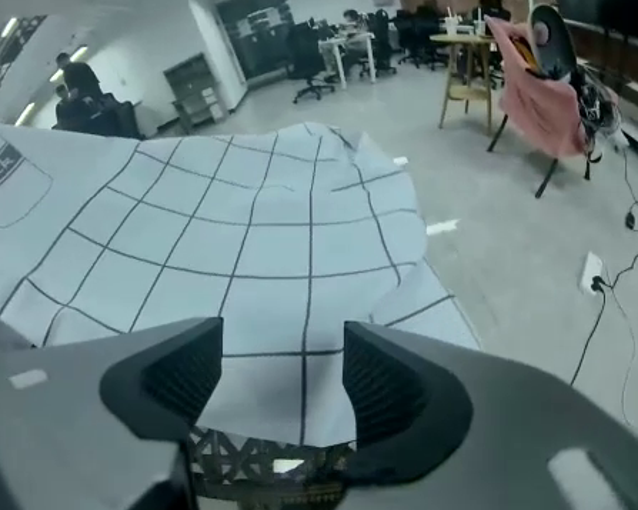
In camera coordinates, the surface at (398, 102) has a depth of 2.03 meters.
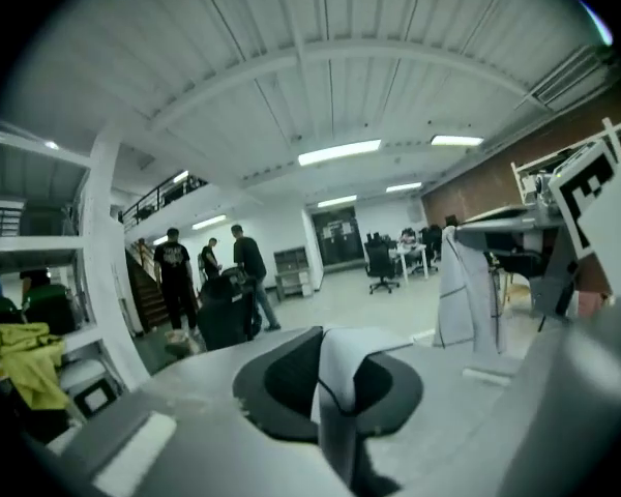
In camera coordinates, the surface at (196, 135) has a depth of 1.44 meters.
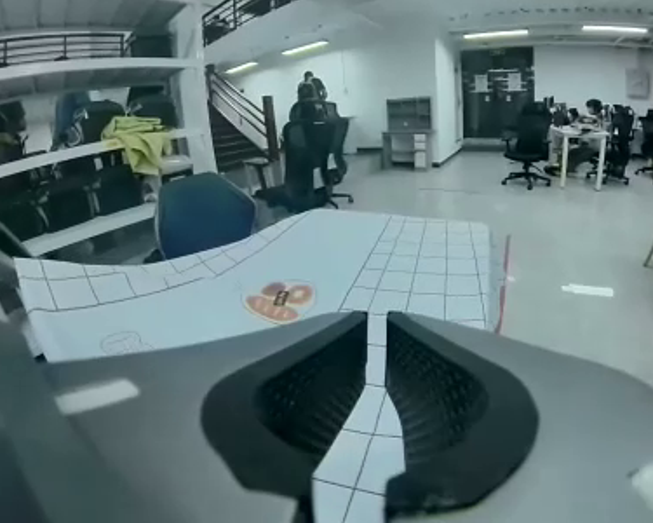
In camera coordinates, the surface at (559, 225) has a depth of 1.76 meters.
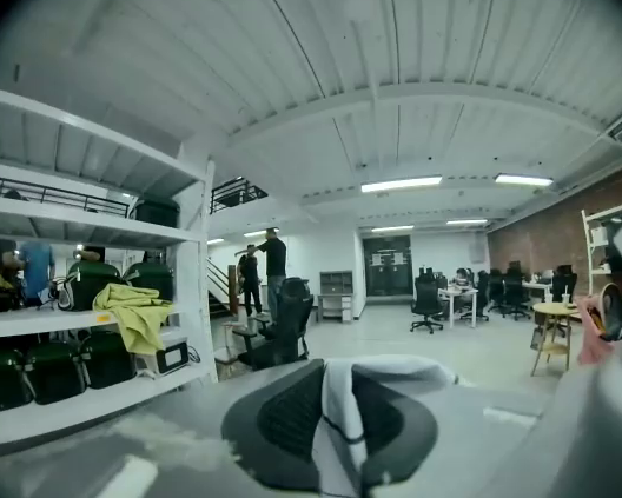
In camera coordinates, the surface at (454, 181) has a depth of 2.68 meters.
